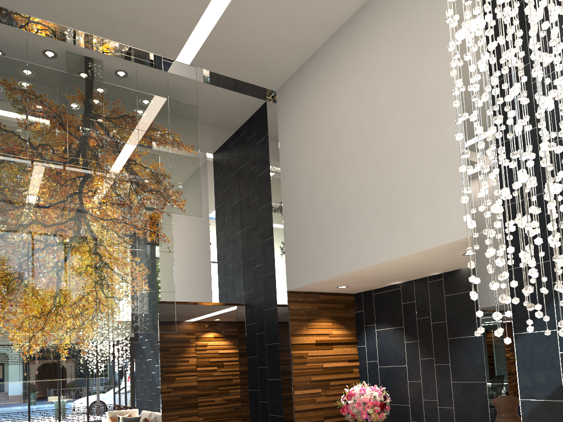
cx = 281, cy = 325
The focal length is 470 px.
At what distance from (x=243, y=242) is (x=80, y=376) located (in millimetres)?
3673

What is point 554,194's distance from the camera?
3771 millimetres

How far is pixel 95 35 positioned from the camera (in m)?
5.94

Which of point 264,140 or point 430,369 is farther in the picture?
point 264,140

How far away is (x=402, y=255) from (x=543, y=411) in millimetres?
2115

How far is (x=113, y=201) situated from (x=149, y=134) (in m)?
1.16

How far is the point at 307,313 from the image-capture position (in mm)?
7214

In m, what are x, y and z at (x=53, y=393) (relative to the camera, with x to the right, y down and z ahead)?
(-3.14, 0.94, 6.52)

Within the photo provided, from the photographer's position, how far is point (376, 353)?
24.0 ft

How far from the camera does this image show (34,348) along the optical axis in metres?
5.63

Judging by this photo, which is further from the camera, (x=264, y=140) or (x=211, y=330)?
(x=211, y=330)

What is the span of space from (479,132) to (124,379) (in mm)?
5865

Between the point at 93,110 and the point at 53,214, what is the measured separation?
5.11 ft

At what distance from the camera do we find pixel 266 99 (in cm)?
758

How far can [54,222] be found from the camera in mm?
5885

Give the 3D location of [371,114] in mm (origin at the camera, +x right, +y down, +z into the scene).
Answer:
(1057, -2460, 5543)

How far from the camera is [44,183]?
5869 mm

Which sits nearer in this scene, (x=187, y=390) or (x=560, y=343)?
(x=560, y=343)

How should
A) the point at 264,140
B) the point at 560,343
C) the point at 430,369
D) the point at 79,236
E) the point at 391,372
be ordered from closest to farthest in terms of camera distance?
the point at 560,343
the point at 79,236
the point at 430,369
the point at 391,372
the point at 264,140

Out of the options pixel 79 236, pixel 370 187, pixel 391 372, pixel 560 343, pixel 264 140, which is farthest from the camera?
pixel 264 140

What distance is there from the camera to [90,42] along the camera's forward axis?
6.07 meters

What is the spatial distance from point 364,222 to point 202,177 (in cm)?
358

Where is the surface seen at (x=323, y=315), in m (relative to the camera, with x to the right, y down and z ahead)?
(0.66, -0.15, 7.39)
